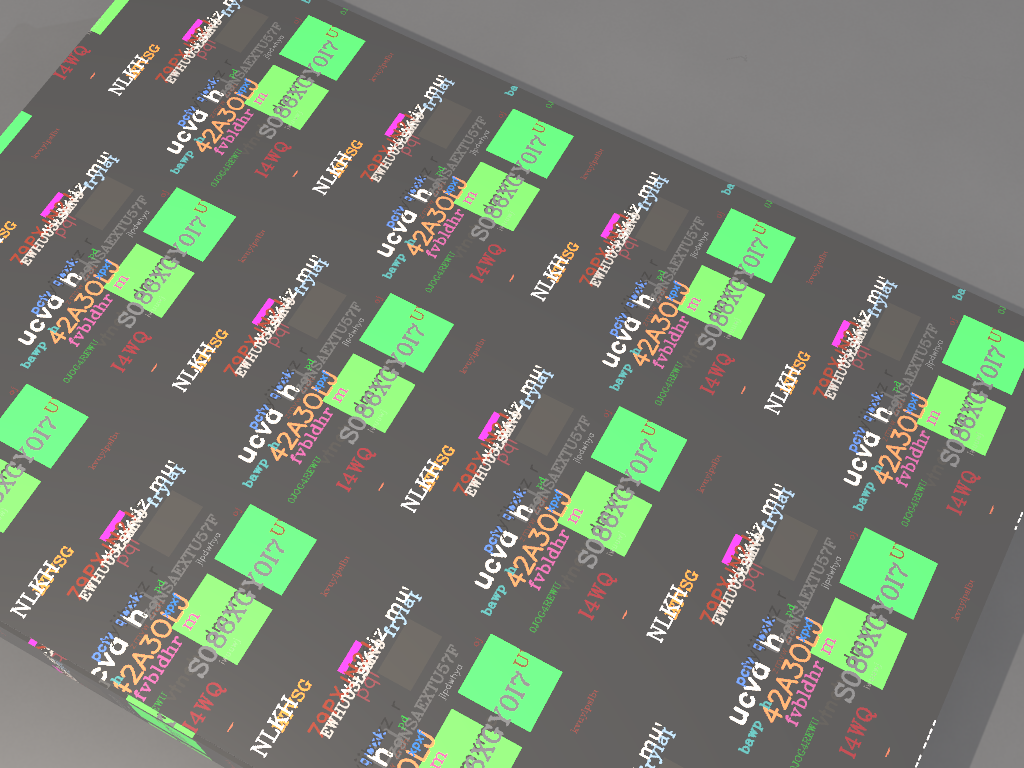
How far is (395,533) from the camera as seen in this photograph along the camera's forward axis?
306mm

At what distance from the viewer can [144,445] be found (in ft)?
1.030

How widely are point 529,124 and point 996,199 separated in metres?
0.122

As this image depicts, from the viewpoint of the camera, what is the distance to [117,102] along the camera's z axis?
0.352 metres

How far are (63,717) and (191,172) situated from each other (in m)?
0.127

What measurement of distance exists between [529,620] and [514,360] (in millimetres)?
59

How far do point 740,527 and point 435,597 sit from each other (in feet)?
0.216

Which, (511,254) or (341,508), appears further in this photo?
(511,254)

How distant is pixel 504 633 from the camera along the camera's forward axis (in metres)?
0.297

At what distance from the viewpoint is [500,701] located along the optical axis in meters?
0.291

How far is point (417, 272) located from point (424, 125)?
0.133 ft

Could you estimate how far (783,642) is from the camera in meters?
0.297

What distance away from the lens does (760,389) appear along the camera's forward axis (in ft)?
1.055

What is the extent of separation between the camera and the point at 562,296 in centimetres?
33.1

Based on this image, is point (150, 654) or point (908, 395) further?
point (908, 395)

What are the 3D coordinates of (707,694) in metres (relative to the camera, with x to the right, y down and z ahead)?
(0.039, 0.062, 0.293)

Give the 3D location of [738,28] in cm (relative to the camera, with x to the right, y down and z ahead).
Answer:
(6.1, -9.6, 39.4)

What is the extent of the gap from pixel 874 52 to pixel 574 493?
0.531 feet

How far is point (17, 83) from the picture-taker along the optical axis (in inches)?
15.08

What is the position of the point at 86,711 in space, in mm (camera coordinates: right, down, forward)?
(-91, 70, 313)
